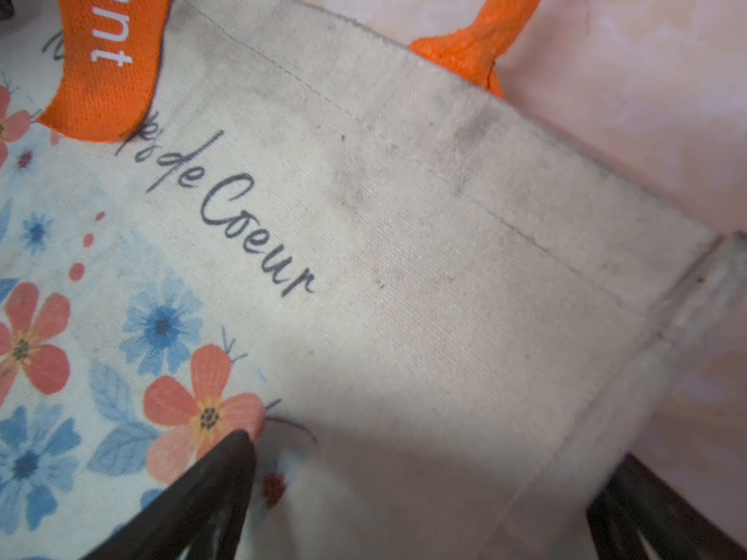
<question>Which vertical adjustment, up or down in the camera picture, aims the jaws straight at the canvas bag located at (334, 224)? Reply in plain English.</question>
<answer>Pointing the TCP at the canvas bag means moving it in the image up.</answer>
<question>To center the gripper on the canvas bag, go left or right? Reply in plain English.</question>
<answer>To center on the canvas bag, the arm must translate left.</answer>
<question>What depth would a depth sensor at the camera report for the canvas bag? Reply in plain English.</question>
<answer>In this image, the depth of the canvas bag is roughly 4.1 inches.</answer>
